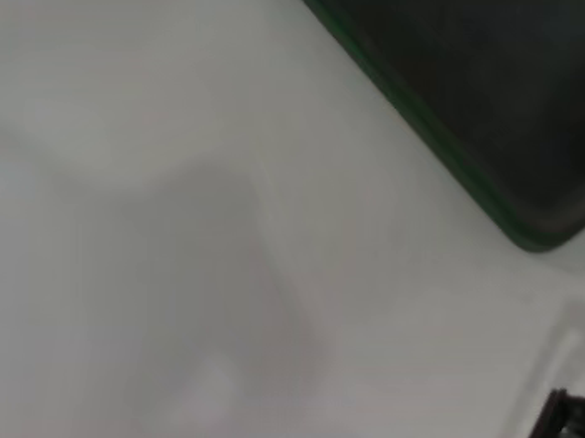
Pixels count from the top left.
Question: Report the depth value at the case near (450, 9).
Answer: Roughly 23.6 centimetres.

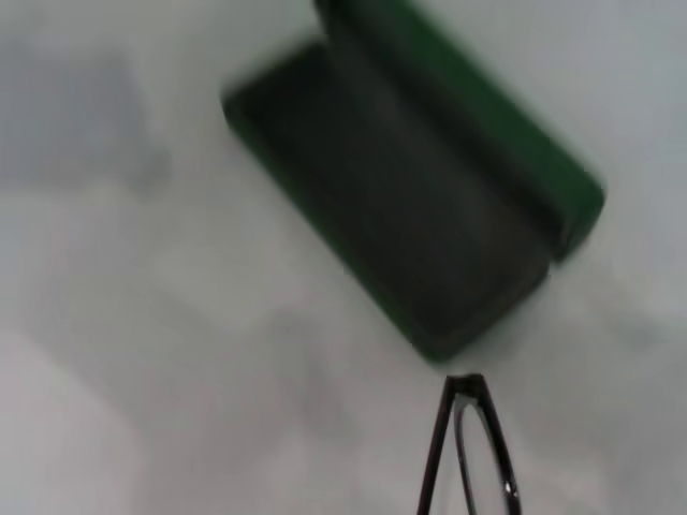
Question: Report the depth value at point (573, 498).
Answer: Roughly 23.9 centimetres.

